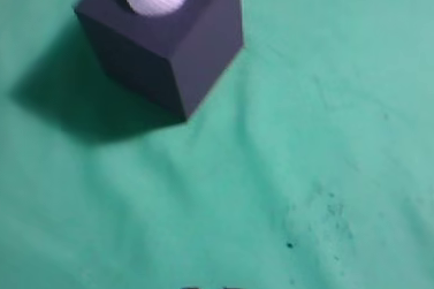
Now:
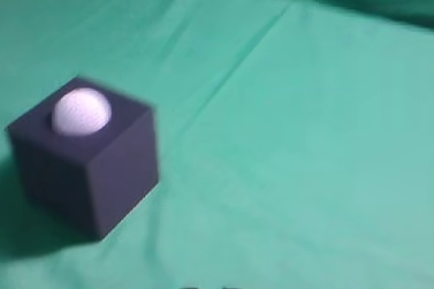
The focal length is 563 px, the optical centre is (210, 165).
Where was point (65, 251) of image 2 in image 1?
[152, 134]
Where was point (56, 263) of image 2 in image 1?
[145, 147]
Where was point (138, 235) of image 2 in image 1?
[226, 115]
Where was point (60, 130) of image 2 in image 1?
[134, 8]
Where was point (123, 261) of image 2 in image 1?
[213, 146]
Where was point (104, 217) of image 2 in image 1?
[188, 100]
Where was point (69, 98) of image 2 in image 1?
out of view
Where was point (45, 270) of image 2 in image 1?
[134, 155]
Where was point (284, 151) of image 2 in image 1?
[390, 1]
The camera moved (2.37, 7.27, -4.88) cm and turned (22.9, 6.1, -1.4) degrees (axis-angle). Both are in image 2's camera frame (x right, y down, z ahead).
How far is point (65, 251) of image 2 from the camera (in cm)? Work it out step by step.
Match in image 1: (152, 134)
Lens distortion: small
Corrected for the turn = (152, 134) rotated by (-22.9, -6.1, 1.4) degrees = (82, 366)
Shift in y = 366 - 251 = 115 px
Pixels from centre = 366 - 165 = 201 px
Depth = (focal length · move down - pixels from centre · move ahead) / shift = (563 · 7.27 - 201 · (-4.88)) / 115 = (4093.01 - (-980.88)) / 115 = 5073.89 / 115 = 44.1 cm
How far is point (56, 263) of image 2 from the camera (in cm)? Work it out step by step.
Match in image 1: (145, 147)
Lens distortion: small
Corrected for the turn = (145, 147) rotated by (-22.9, -6.1, 1.4) degrees = (73, 381)
Shift in y = 381 - 263 = 118 px
Pixels from centre = 381 - 165 = 216 px
Depth = (focal length · move down - pixels from centre · move ahead) / shift = (563 · 7.27 - 216 · (-4.88)) / 118 = (4093.01 - (-1054.08)) / 118 = 5147.09 / 118 = 43.6 cm
